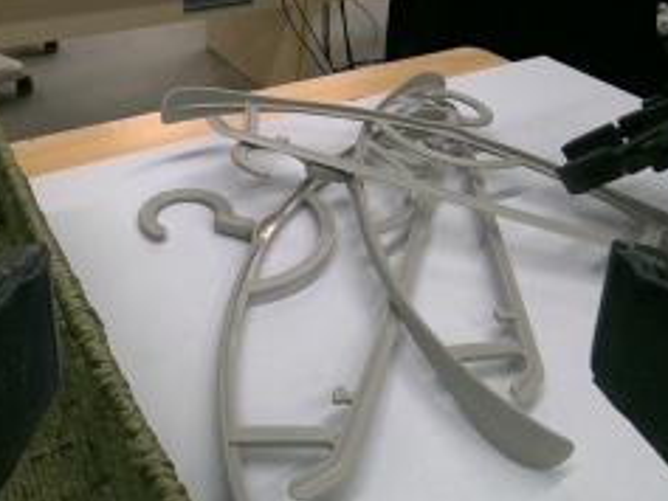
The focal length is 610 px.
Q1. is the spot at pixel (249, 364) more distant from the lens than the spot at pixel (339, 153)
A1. no

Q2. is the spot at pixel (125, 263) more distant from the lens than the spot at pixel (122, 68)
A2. no

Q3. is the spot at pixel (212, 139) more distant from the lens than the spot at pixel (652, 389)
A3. yes

